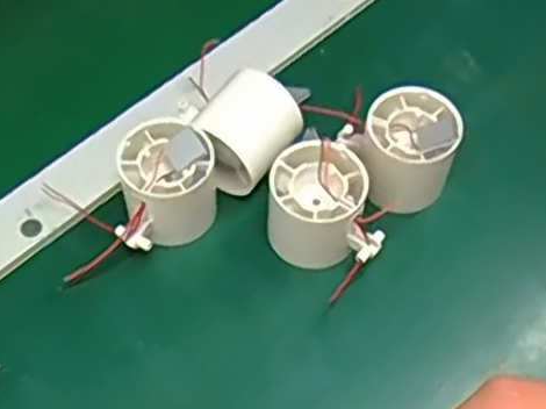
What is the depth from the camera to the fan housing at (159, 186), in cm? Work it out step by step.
Edges: (166, 117), (166, 246)
True span parallel to the image plane ≈ 7.5 cm
Span in the image = 246 - 117 = 129 px
Focal length ≈ 830 px
Distance from the camera = focal length · true span / span in the image = 830 · 7.5 / 129 = 48.3 cm
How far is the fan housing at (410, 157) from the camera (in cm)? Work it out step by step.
Edges: (403, 86), (403, 214)
True span parallel to the image plane ≈ 7.7 cm
Span in the image = 214 - 86 = 128 px
Distance from the camera = focal length · true span / span in the image = 830 · 7.7 / 128 = 49.9 cm
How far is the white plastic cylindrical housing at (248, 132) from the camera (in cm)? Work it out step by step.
Edges: (292, 95), (216, 186)
True span parallel to the image plane ≈ 7.1 cm
Span in the image = √((292 - 216)² + (186 - 95)²) = 119 px
Distance from the camera = focal length · true span / span in the image = 830 · 7.1 / 119 = 49.5 cm
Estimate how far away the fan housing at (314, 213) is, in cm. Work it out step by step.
Edges: (317, 140), (317, 270)
True span parallel to the image plane ≈ 7.5 cm
Span in the image = 270 - 140 = 130 px
Distance from the camera = focal length · true span / span in the image = 830 · 7.5 / 130 = 47.9 cm
